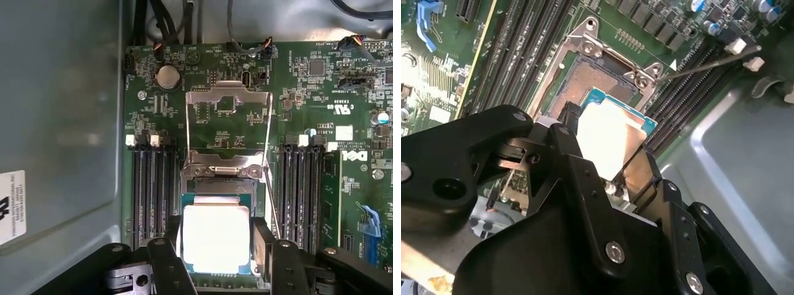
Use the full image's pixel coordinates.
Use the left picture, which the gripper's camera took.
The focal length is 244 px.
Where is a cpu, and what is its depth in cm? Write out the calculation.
Position in the image: (216, 229)
Edge pixels: (215, 274), (217, 196)
Size in pixels = √((217 - 215)² + (274 - 196)²) = 78 px
Physical size ≈ 4.9 cm
Distance = focal length · physical size / size in pixels = 244 · 4.9 / 78 = 15.3 cm
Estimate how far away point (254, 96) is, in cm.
17.0
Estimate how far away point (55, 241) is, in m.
0.134
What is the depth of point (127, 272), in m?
0.094
